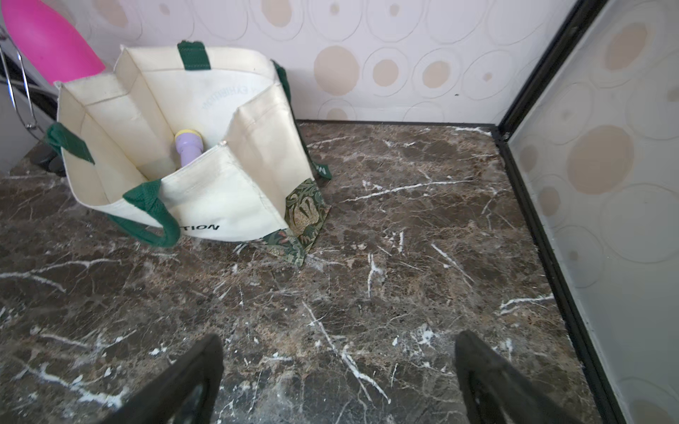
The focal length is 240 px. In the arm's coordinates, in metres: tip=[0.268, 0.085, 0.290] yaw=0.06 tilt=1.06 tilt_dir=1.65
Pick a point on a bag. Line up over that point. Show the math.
Bag: pixel (244, 195)
Spot straight below the gripper: (346, 372)
Gap right in the image: about -0.116 m
Gap up in the image: about 0.156 m
Image right, in the arm's axes = (cos(yaw), sin(yaw)) = (cos(0.06), sin(0.06)) = (0.998, 0.060)
Image up, in the arm's axes = (-sin(yaw), cos(yaw)) = (-0.060, 0.998)
Move = gap right * image right + gap up * image up = -0.116 * (0.998, 0.060) + 0.156 * (-0.060, 0.998) = (-0.125, 0.149) m
Goal = tip + move = (0.268, 0.085) + (-0.125, 0.149) = (0.143, 0.234) m
Length of the move = sqrt((-0.125)^2 + 0.149^2) = 0.194 m
Lined up before moving (within 0.02 m)? 0.194 >= 0.02, so no
